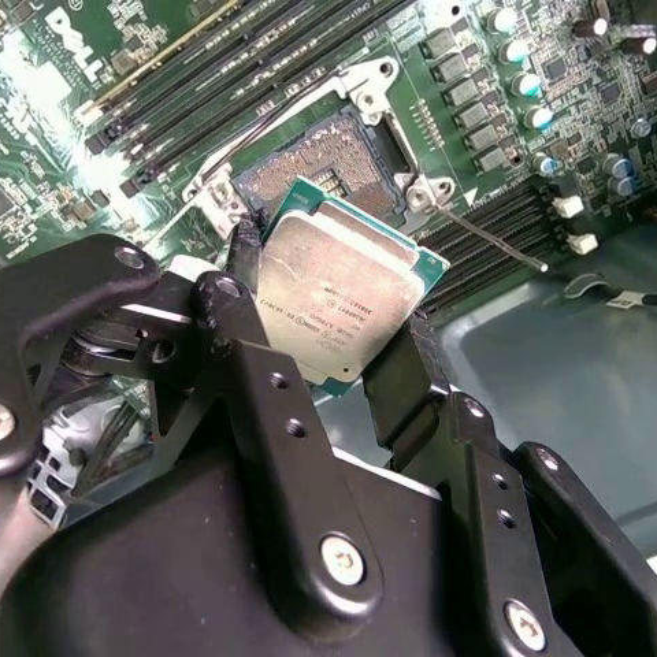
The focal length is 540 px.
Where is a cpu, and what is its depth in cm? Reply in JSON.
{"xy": [346, 279], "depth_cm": 14.3}
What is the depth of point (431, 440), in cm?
11.4
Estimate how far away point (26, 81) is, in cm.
21.1
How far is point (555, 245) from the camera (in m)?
0.249
